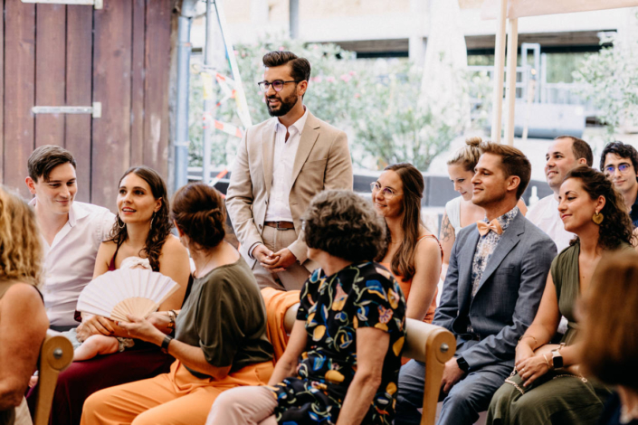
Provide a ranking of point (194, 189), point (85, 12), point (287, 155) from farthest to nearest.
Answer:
point (85, 12) > point (287, 155) > point (194, 189)

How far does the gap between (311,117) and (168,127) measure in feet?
7.08

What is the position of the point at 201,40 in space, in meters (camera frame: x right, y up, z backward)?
(-2.71, 3.97, -15.26)

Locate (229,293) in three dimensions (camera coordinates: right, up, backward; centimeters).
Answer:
(-33, -30, -244)

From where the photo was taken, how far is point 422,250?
10.2 feet

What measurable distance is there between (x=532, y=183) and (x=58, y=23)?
6281 mm

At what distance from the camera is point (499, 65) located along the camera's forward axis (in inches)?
167

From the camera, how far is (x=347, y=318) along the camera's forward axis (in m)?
2.23

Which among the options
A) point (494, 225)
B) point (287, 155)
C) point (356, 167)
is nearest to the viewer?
point (494, 225)

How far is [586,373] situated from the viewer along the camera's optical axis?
1.54 meters

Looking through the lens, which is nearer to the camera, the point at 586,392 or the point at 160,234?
the point at 586,392

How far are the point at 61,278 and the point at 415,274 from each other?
1798 millimetres

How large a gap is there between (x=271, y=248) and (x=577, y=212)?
1578 millimetres

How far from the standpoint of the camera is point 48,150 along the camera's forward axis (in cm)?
343

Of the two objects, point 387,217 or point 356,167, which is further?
point 356,167

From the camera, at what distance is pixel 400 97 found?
1074 cm

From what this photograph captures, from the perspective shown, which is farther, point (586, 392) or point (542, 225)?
point (542, 225)

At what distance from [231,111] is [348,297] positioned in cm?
855

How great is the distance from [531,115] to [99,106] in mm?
10333

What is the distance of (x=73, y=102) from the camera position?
17.0ft

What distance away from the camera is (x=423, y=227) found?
323cm

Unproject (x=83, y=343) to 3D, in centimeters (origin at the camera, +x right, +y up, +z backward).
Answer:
(-102, -57, -288)

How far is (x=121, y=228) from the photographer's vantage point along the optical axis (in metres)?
3.29
